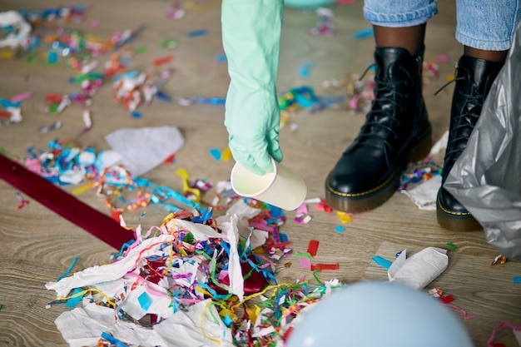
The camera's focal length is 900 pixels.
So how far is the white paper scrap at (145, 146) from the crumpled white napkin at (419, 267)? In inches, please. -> About 20.8 inches.
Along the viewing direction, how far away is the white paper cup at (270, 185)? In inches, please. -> 42.9 inches.
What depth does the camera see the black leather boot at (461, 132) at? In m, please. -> Depth: 1.209 meters.
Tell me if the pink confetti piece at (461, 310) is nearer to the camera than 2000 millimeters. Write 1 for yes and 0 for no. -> 1
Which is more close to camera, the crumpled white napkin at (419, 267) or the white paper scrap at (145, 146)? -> That's the crumpled white napkin.
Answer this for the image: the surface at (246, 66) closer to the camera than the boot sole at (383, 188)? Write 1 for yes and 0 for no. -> 1
